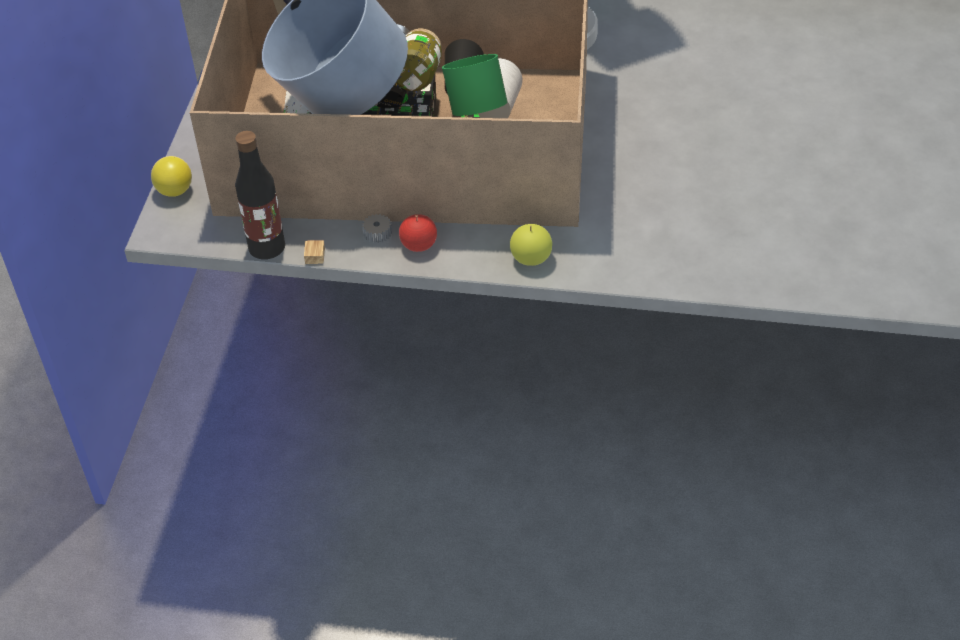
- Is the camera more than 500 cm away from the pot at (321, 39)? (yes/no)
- no
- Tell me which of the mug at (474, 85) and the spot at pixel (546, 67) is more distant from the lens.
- the spot at pixel (546, 67)
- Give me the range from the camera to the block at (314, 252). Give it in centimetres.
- 243 cm
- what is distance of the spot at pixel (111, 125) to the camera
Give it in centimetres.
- 288 cm
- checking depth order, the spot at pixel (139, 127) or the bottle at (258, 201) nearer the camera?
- the bottle at (258, 201)
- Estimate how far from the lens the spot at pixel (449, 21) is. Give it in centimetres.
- 268 cm
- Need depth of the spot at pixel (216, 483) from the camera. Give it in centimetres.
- 306 cm
